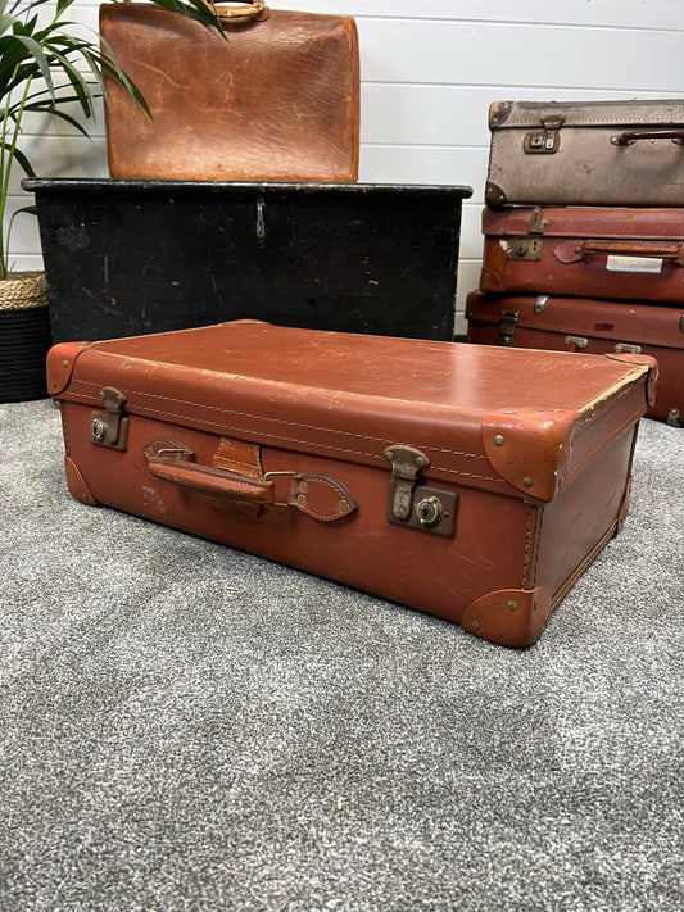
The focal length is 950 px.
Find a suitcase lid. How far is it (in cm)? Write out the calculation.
Pixel: (376, 398)
Edge pixels: (48, 367), (638, 418)
Span in the image = √((638 - 48)² + (418 - 367)²) = 592 px
Real span ≈ 67.5 cm
Distance = focal length · real span / span in the image = 950 · 67.5 / 592 = 108.3 cm
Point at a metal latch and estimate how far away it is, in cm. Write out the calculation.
Pixel: (417, 495)
Edge pixels: (388, 447), (442, 534)
Span in the image = √((442 - 388)² + (534 - 447)²) = 102 px
Real span ≈ 10.6 cm
Distance = focal length · real span / span in the image = 950 · 10.6 / 102 = 98.7 cm
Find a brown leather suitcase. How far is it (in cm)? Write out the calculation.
Pixel: (366, 459)
Edge pixels: (63, 413), (628, 495)
Span in the image = √((628 - 63)² + (495 - 413)²) = 571 px
Real span ≈ 63.8 cm
Distance = focal length · real span / span in the image = 950 · 63.8 / 571 = 106.1 cm
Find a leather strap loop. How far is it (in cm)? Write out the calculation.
Pixel: (254, 490)
Edge pixels: (149, 464), (354, 506)
Span in the image = √((354 - 149)² + (506 - 464)²) = 209 px
Real span ≈ 23.6 cm
Distance = focal length · real span / span in the image = 950 · 23.6 / 209 = 107.3 cm
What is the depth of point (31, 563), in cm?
113.9
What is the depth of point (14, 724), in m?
0.869
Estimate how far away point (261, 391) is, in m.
1.079
